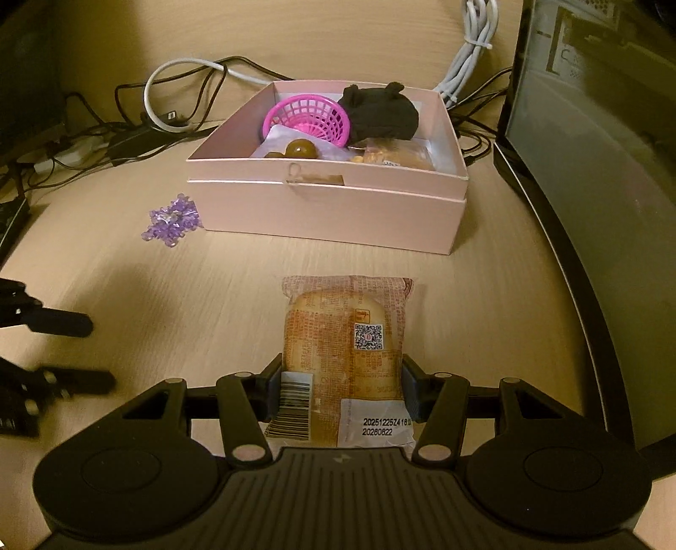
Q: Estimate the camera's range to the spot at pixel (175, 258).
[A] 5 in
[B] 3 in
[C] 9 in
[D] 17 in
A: C
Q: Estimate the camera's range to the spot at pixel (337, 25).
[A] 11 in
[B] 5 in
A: A
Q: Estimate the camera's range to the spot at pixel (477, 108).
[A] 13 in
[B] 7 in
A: A
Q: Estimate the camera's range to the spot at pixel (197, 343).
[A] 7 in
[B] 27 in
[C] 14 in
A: A
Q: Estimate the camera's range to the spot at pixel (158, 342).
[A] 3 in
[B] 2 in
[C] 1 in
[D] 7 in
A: D
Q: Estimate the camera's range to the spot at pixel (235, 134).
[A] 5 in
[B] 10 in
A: B
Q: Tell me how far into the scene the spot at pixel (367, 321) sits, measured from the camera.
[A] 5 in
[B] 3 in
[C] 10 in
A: A
